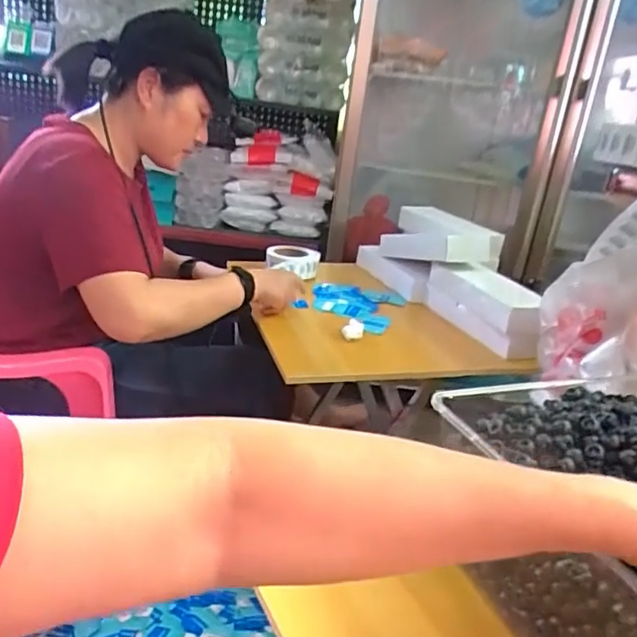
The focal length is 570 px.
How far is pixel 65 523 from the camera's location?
21.6cm

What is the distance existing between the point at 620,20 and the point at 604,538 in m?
1.443

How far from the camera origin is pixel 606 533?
30.4 centimetres

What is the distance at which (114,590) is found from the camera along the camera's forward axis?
0.772 ft

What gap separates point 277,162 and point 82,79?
0.788 metres

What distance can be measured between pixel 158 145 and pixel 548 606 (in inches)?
35.51

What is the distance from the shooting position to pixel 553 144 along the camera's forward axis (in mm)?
1488

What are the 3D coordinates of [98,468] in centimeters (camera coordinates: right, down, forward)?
(-8.8, 6.0, 22.4)

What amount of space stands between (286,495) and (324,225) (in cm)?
160.8

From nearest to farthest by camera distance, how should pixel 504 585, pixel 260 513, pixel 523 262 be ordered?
pixel 260 513, pixel 504 585, pixel 523 262

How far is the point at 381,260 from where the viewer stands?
50.88 inches

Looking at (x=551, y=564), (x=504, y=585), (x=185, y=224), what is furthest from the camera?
(x=185, y=224)

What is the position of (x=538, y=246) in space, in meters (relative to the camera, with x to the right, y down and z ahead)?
(0.587, -0.191, 1.542)

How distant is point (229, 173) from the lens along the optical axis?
1748mm

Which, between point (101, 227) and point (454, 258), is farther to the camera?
point (454, 258)

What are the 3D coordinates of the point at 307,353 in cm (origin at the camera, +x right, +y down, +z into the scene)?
(-2.0, 6.3, 100.6)

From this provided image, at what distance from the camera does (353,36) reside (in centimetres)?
146.4

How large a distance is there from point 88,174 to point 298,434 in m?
0.743

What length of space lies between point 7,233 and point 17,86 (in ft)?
3.896

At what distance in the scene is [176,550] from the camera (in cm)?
24.8

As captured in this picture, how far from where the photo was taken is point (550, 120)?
1.504 meters

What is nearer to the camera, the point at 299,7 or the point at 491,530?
the point at 491,530
